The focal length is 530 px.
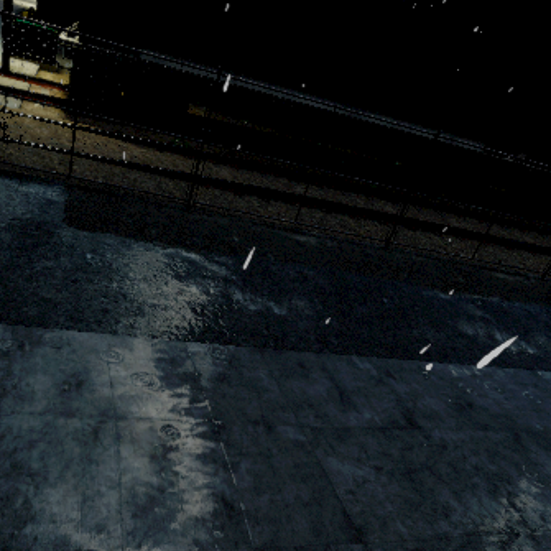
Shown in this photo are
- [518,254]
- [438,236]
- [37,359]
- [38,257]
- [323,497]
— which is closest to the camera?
[323,497]

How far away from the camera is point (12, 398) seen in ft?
12.4

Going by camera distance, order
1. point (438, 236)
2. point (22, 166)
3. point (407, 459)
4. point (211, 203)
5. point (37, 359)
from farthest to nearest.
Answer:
point (438, 236) > point (211, 203) > point (22, 166) > point (407, 459) > point (37, 359)

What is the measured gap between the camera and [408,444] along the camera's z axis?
16.2 ft

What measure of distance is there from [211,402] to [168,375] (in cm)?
49

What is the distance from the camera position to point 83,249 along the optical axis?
7.13 metres

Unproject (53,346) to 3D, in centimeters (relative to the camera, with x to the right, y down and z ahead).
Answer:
(-202, 65, 455)

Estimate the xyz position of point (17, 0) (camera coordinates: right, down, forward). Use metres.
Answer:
(-18.10, -18.62, 38.58)

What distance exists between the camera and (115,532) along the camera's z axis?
3.01 metres

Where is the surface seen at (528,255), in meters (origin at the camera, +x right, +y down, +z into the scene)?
(5.94, -0.31, 13.65)

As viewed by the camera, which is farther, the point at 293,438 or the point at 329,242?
the point at 329,242

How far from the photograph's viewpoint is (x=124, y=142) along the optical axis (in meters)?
11.8

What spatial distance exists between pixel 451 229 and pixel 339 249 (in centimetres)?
394

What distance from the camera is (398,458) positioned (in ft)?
15.4

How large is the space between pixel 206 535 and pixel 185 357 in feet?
6.89

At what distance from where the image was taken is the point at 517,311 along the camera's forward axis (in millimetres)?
10331

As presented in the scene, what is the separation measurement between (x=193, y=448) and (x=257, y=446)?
569 millimetres

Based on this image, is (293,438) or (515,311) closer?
(293,438)

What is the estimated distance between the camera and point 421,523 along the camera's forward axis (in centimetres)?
401

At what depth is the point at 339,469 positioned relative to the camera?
4.28 meters

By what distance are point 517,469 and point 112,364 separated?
4.00 m

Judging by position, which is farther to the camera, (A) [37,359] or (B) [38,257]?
(B) [38,257]

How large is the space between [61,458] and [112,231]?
498 centimetres
